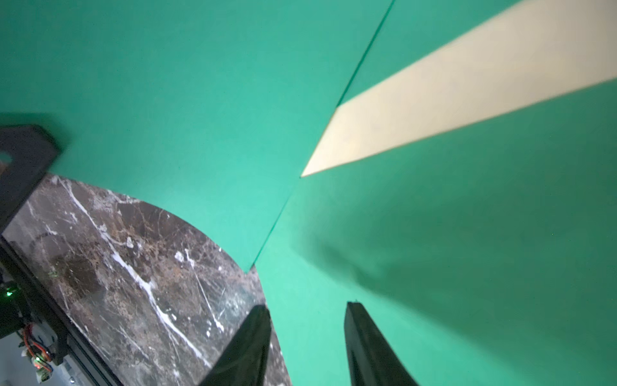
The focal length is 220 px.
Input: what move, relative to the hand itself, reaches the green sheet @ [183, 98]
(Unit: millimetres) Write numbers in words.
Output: left seventy-two millimetres, up seventy-seven millimetres, forward seventy millimetres
